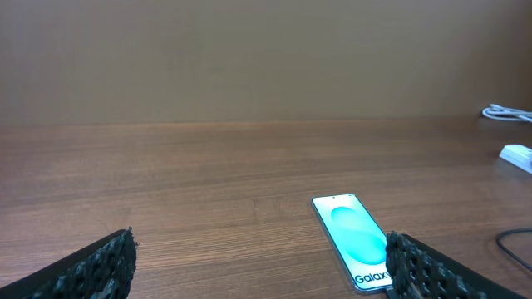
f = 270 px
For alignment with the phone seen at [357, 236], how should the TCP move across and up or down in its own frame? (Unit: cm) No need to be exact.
11 right, 17 down
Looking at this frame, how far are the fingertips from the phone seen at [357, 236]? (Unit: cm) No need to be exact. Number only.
27
